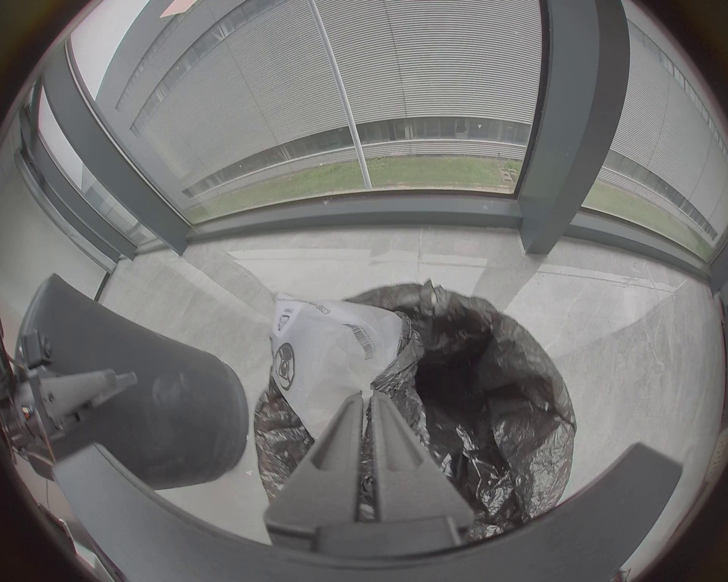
**Question:** Depth estimate for the spot at pixel (477, 182), please. (in centimeters)
**Answer:** 43.2

**Question:** need distance the spot at pixel (235, 377) to the spot at pixel (350, 211)
(in centimeters)
**Answer:** 51.4

**Question:** Tell me if the spot at pixel (235, 377) is beyond 60 centimetres from the camera. Reply YES or NO.
**Answer:** NO.

**Question:** Is the spot at pixel (454, 121) nearer than 20 centimetres to the camera or not? Reply YES or NO.
**Answer:** NO.

**Question:** Guess how far the spot at pixel (350, 211) is from the lens. (in centimeters)
**Answer:** 52.5

**Question:** I'd like the distance from the camera to the spot at pixel (535, 249). (in centimeters)
**Answer:** 36.8

